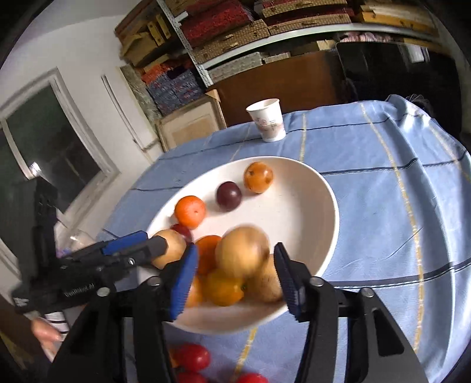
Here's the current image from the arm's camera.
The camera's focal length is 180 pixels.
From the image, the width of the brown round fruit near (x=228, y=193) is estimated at 3.5 cm.
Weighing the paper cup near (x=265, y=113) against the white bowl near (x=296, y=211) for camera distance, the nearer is the white bowl.
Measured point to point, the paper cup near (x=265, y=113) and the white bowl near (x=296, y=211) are 22.6 cm apart.
